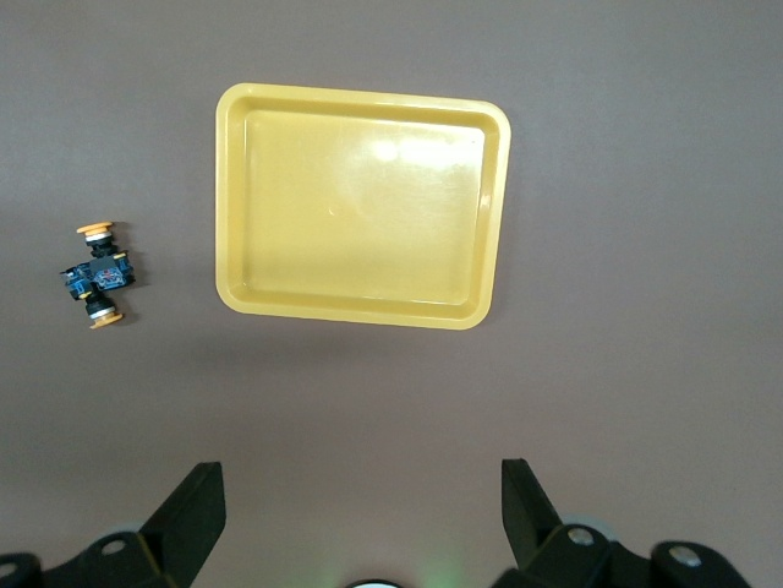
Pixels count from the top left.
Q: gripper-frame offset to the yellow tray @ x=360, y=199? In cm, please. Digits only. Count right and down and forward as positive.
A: [-2.6, -12.8, 42.6]
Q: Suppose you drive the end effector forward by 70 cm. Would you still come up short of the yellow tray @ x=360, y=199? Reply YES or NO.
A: NO
